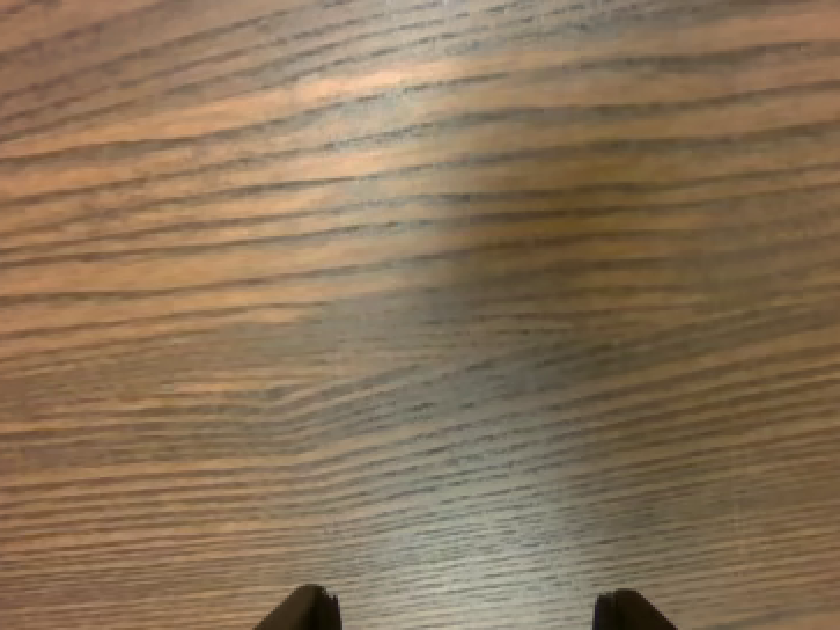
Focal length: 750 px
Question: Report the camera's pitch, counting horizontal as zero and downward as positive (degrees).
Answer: ~72°.

